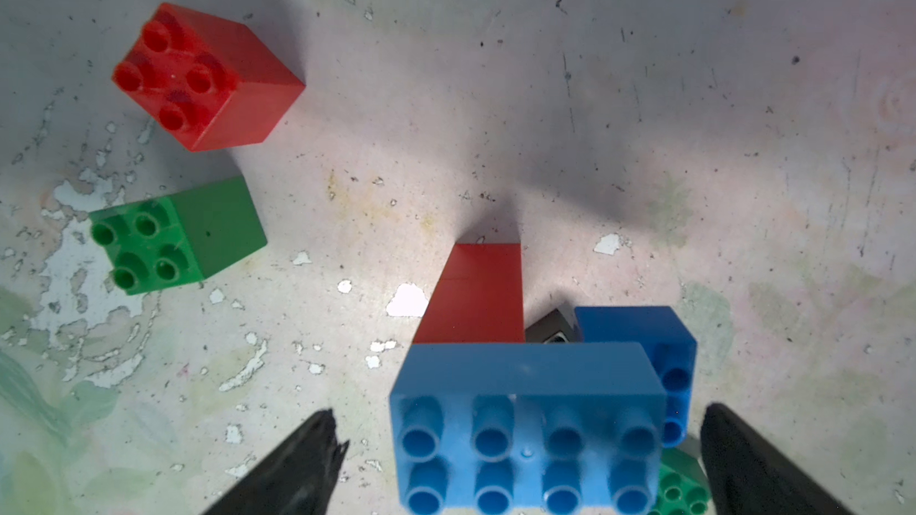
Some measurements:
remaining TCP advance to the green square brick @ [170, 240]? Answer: 0.057 m.
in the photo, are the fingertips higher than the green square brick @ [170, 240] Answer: No.
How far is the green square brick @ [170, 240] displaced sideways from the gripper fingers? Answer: Left by 0.129 m.
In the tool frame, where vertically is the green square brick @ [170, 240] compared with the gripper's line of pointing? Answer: Up by 0.015 m.
